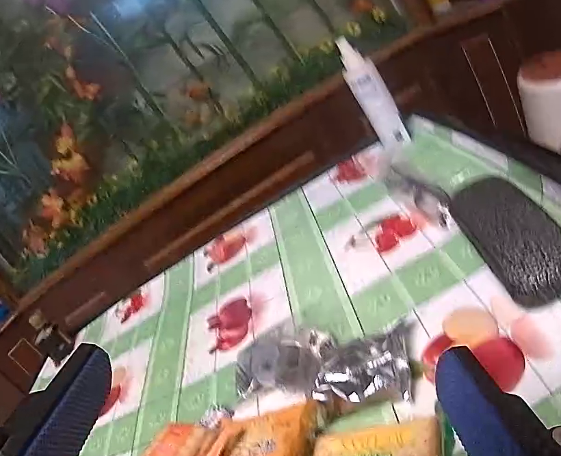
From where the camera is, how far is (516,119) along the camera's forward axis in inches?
49.48

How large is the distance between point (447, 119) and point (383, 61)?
31.74 inches

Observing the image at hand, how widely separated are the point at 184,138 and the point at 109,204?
0.34 metres

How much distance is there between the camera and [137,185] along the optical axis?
135.1cm

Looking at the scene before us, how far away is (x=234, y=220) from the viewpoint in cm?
135.3

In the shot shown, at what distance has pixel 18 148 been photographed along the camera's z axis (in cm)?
123.0

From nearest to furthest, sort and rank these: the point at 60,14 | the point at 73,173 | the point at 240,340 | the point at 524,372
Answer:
1. the point at 524,372
2. the point at 240,340
3. the point at 60,14
4. the point at 73,173

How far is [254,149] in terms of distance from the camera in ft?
4.22

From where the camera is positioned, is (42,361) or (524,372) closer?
(524,372)

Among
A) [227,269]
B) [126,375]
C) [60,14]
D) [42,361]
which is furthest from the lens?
[42,361]

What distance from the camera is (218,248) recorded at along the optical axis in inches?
25.55

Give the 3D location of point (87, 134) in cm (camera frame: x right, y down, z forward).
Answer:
(-63.0, -30.8, 125.3)

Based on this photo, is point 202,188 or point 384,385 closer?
point 384,385

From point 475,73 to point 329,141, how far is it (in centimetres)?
55.4

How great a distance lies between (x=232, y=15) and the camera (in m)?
1.22

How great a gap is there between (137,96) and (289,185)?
572mm

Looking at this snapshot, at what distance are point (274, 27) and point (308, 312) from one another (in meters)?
1.11

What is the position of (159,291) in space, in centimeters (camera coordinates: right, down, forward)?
(-19.3, 10.2, 65.2)

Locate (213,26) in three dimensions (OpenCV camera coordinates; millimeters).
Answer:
(-209, -641, 1219)

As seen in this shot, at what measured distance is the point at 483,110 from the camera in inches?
50.88

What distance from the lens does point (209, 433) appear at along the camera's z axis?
0.28 m

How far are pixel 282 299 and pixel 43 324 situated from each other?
485 mm

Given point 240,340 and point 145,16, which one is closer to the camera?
point 240,340
